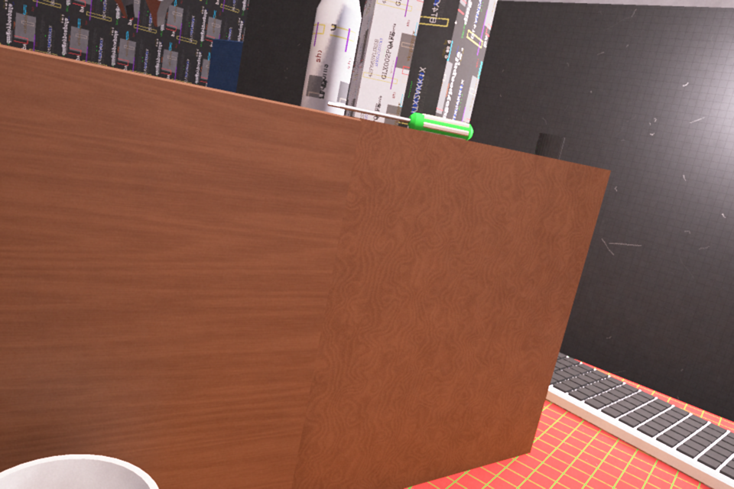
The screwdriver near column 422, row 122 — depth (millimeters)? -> 447 mm
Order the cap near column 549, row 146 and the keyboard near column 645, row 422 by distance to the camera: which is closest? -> the cap
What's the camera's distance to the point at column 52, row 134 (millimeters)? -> 228 mm
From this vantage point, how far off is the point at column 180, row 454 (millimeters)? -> 297 mm
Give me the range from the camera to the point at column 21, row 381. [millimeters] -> 248 mm
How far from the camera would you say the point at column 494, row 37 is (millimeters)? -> 916 mm
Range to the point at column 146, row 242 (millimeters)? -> 258 mm
